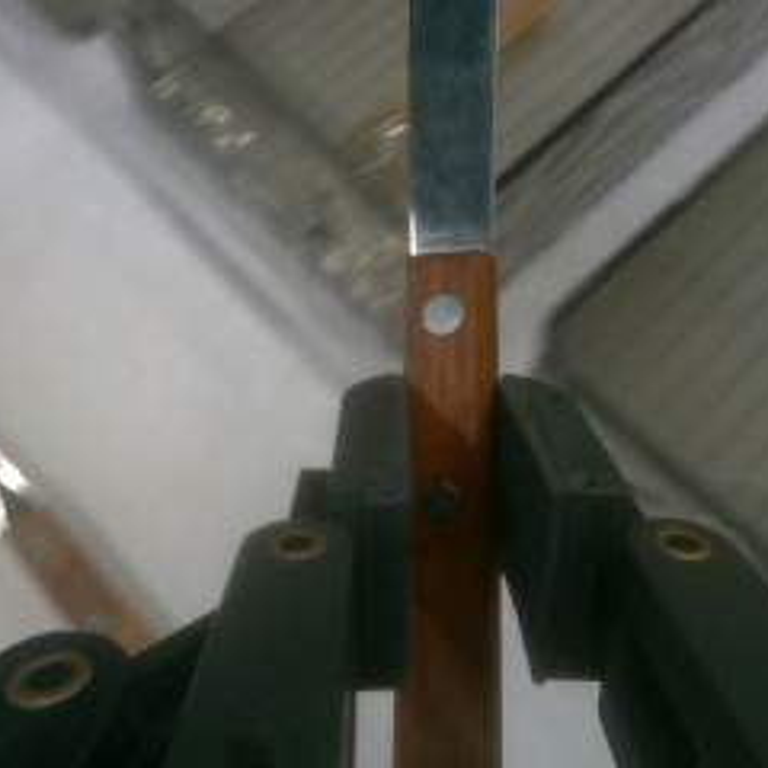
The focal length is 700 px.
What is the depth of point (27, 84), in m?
0.255
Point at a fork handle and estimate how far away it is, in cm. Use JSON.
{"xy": [24, 523], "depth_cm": 18.9}
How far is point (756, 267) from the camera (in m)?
0.228
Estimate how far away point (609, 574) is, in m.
0.071
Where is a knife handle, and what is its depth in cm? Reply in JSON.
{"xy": [449, 692], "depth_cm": 8.2}
